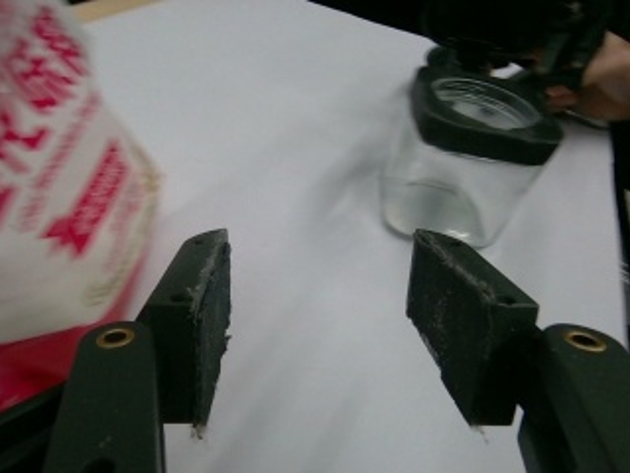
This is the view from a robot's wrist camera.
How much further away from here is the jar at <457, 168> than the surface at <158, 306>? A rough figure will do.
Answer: around 161 millimetres
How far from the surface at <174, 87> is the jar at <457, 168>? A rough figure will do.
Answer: around 252 millimetres
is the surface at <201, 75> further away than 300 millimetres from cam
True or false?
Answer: true
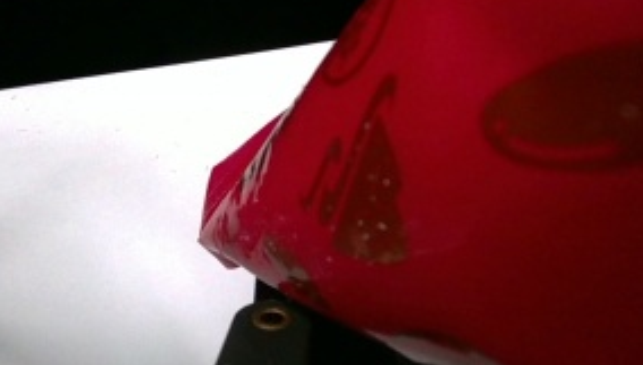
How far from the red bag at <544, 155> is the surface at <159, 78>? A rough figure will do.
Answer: around 377 millimetres
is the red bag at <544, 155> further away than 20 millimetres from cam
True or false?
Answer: true
